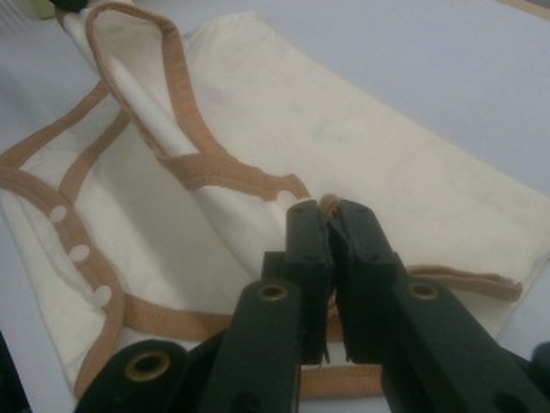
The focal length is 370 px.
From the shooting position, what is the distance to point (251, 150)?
0.750 ft

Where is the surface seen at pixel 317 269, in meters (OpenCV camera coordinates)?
(0.009, 0.013, 0.076)

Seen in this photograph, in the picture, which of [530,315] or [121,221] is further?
[121,221]

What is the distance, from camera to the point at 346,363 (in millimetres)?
147

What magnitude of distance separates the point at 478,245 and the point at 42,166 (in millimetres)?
241

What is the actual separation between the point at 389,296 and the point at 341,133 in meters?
0.184

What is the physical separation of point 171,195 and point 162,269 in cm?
4.6

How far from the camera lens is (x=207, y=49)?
30.8cm

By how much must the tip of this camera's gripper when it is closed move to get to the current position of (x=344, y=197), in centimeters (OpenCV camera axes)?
(2.4, -1.2, 9.4)

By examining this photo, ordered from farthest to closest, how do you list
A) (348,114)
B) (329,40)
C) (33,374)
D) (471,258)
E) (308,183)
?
1. (329,40)
2. (348,114)
3. (308,183)
4. (471,258)
5. (33,374)

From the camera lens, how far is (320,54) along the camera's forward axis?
307mm

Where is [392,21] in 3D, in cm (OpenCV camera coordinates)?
(11.3, -17.8, 35.2)

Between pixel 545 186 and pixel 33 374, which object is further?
pixel 545 186

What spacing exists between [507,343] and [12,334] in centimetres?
20.6

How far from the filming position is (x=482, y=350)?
0.171 feet

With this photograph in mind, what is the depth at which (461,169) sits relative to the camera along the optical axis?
0.728 feet

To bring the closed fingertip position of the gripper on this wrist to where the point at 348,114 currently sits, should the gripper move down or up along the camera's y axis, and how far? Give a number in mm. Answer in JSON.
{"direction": "up", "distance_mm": 70}

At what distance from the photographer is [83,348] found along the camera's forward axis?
0.495 ft

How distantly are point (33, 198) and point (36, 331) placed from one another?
0.073 m

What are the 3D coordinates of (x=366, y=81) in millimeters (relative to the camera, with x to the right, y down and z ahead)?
(70, -95, 282)

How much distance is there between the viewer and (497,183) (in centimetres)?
21.5

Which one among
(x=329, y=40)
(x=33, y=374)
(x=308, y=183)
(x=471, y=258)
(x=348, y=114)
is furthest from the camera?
(x=329, y=40)

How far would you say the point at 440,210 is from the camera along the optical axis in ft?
0.658

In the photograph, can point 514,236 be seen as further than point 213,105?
No

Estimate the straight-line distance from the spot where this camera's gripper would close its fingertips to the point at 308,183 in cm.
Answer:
10.2

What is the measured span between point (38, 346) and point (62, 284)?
0.027 metres

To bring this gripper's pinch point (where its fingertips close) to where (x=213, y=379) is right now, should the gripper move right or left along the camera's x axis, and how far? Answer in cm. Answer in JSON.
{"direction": "left", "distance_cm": 2.3}
